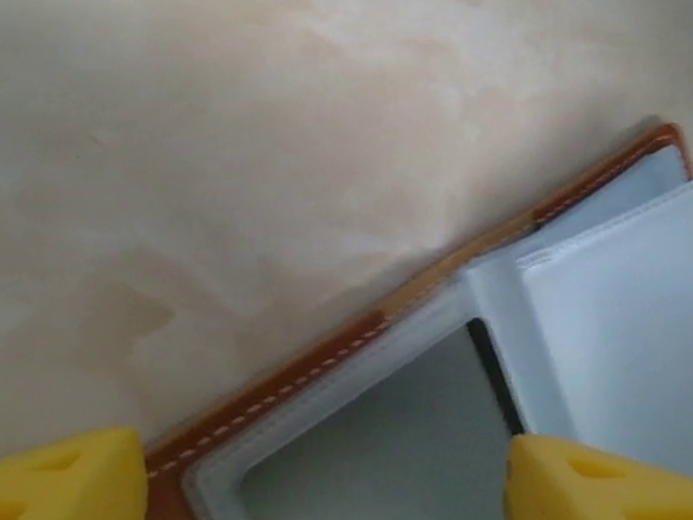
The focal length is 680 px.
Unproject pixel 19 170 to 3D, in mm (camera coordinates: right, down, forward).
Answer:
(-46, -13, 93)

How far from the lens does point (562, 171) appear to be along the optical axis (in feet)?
0.51

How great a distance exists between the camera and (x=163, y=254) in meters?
0.10

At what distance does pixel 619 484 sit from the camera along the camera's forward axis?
0.08 m

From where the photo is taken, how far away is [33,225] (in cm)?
9.4

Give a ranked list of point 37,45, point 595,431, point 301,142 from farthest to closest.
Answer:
1. point 595,431
2. point 301,142
3. point 37,45

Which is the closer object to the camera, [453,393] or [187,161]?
[187,161]

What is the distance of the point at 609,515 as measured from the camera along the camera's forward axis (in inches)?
2.76

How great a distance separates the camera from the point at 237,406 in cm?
11.0

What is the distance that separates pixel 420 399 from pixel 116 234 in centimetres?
6.0

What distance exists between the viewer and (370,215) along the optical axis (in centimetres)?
12.6

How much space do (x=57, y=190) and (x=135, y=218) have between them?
0.01 meters

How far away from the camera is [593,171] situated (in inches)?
6.30

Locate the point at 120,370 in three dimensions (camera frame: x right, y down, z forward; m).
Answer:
(-0.034, 0.017, 0.102)

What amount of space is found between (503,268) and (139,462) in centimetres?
7.4

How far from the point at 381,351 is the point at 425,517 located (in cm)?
3.3

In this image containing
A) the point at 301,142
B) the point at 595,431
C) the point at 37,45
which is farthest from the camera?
the point at 595,431

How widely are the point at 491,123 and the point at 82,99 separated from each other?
0.08m

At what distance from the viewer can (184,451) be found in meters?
0.10

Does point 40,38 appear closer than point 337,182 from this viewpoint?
Yes

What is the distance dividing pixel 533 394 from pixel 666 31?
106mm

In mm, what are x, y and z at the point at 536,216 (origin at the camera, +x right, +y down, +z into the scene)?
(41, -9, 148)

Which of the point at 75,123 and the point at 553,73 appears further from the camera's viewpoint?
the point at 553,73
